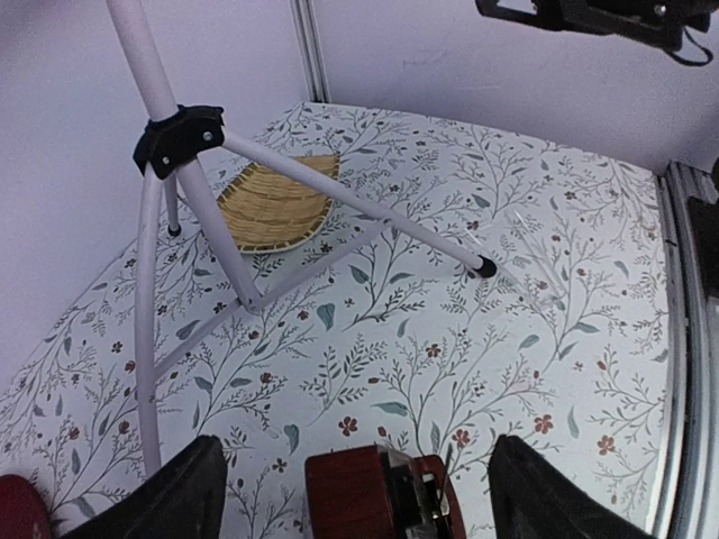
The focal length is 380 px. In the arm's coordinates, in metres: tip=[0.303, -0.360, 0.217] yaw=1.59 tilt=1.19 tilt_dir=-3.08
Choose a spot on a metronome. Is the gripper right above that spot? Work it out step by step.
Metronome: pixel (367, 493)
Going straight down, the gripper lands at: (363, 471)
Error right in the picture ≈ 0.001 m
Error up in the picture ≈ -0.007 m
Picture right, in the arm's axes = (cos(yaw), sin(yaw)) = (cos(1.59), sin(1.59)) = (-0.019, 1.000)
Picture up, in the arm's axes = (-sin(yaw), cos(yaw)) = (-1.000, -0.019)
Move = error right · picture right + error up · picture up = 0.001 · (-0.019, 1.000) + (-0.007) · (-1.000, -0.019) = (0.007, 0.001) m
Target = tip + move = (0.303, -0.360) + (0.007, 0.001) = (0.310, -0.359) m
Length of the move = √(0.007² + 0.001²) = 0.007 m
Lined up (within 0.02 m)? 0.007 < 0.02, so yes
